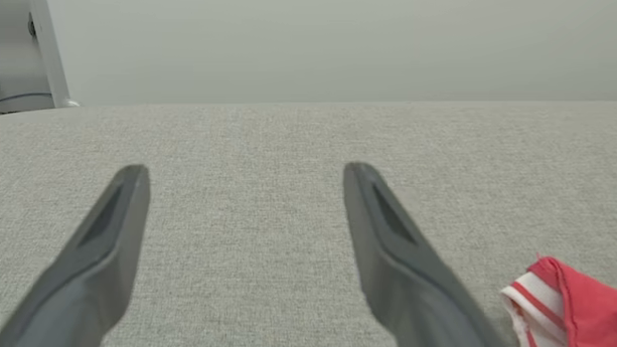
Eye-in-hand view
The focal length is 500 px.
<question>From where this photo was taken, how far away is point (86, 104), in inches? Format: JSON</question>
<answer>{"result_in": 28.4}</answer>
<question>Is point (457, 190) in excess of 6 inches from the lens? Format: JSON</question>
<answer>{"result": true}</answer>
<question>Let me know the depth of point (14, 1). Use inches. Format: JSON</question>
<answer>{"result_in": 81.4}</answer>
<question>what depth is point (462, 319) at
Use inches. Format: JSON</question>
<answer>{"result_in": 2.9}</answer>
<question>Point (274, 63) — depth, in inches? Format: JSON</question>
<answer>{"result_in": 26.9}</answer>
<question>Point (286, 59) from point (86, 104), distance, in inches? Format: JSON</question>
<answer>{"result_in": 12.7}</answer>
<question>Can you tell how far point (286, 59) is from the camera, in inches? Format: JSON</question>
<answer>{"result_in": 26.8}</answer>
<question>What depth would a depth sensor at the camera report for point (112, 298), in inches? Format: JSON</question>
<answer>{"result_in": 3.0}</answer>
